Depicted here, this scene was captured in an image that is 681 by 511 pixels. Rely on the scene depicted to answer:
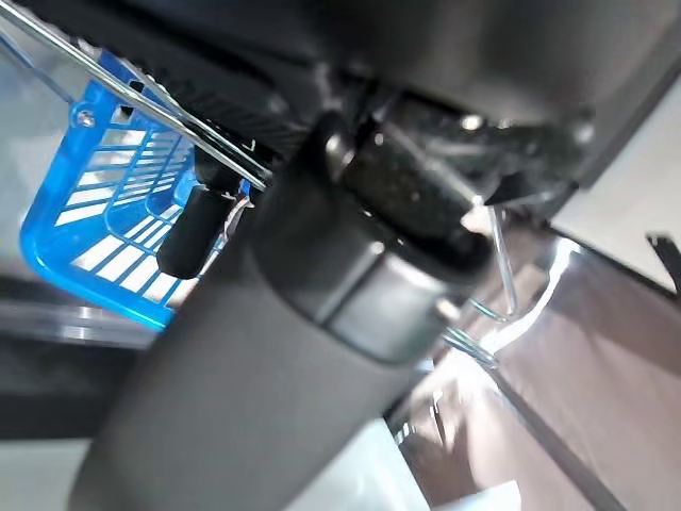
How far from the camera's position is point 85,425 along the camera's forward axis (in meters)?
0.632

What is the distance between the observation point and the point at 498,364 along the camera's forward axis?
104.1cm

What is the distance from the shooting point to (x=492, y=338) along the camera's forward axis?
1.060m

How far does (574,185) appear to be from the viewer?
2.523 feet

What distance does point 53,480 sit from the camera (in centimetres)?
54.3

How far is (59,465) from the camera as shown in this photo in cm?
57.6

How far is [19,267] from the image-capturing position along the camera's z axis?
526 millimetres

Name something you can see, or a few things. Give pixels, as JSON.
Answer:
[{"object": "thin metal handle", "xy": [161, 113]}]

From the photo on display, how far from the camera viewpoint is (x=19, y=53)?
40.4 cm
